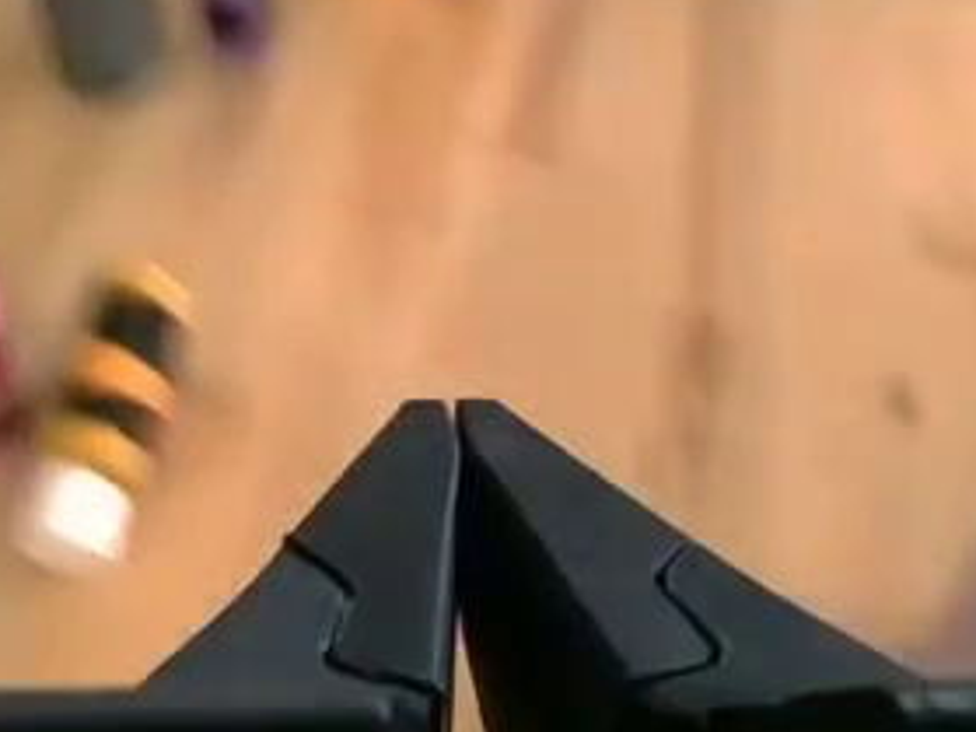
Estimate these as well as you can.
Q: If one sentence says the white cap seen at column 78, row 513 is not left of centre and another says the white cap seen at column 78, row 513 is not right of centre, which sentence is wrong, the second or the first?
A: the first
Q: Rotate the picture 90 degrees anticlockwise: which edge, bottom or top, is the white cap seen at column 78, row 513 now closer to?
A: bottom
